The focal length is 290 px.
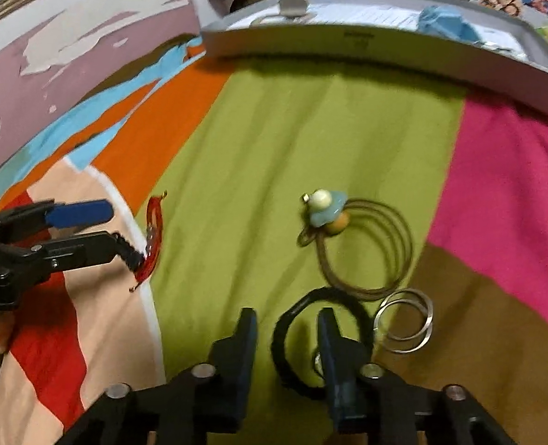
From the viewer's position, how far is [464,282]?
0.416ft

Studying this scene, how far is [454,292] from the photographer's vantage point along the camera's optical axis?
4.97 inches

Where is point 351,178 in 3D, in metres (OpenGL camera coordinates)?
(0.048, 0.028, -0.172)

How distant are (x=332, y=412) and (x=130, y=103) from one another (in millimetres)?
825

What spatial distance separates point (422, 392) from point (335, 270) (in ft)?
0.306

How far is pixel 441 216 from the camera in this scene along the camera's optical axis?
146mm

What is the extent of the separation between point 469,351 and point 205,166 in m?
0.210

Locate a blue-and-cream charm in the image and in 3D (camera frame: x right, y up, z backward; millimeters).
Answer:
[325,209], at (29, 7, -157)

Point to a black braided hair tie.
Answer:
(281,341)

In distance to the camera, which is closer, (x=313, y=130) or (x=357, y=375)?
(x=357, y=375)

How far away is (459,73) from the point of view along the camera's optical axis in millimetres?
149

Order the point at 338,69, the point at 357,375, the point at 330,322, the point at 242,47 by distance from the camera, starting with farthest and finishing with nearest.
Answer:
1. the point at 242,47
2. the point at 338,69
3. the point at 330,322
4. the point at 357,375

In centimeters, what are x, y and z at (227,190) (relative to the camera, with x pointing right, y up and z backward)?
(-3.2, 2.2, -19.5)

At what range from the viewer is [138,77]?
78.2cm

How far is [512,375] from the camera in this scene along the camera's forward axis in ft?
0.288

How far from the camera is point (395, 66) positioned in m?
0.180

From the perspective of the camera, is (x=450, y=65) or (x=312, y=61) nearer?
(x=450, y=65)

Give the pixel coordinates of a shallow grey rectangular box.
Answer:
(374,49)

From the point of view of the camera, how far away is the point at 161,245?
18.6 centimetres

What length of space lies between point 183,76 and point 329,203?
265 millimetres
